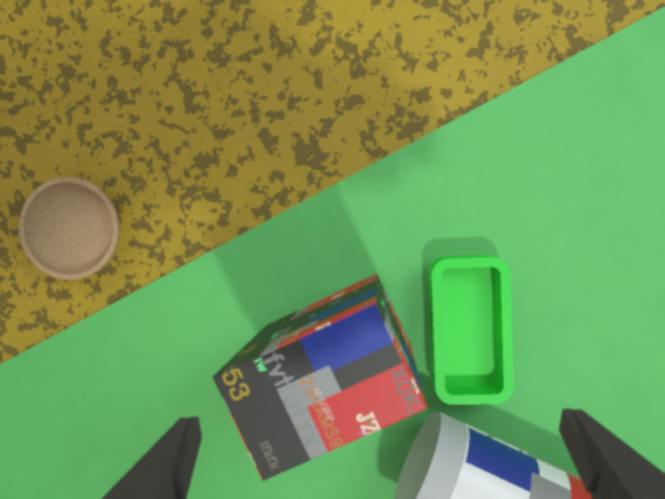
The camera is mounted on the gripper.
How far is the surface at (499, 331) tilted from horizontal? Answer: 85 degrees
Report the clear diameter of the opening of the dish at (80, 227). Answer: 0.055 m
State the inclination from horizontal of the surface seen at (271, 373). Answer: 0 degrees
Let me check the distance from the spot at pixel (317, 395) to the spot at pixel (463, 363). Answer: 0.138 m
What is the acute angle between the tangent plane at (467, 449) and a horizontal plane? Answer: 54 degrees
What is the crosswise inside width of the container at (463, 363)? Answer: 0.032 m
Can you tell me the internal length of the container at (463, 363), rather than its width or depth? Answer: 0.071 m
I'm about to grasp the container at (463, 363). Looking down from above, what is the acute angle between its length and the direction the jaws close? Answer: 89 degrees
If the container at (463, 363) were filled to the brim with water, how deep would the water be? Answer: 0.017 m
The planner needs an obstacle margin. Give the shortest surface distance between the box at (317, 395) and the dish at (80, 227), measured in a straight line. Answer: 0.100 m
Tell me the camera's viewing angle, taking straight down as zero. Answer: 5 degrees
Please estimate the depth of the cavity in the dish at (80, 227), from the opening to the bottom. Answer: 0.010 m
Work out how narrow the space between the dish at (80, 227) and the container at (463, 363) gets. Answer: 0.184 m
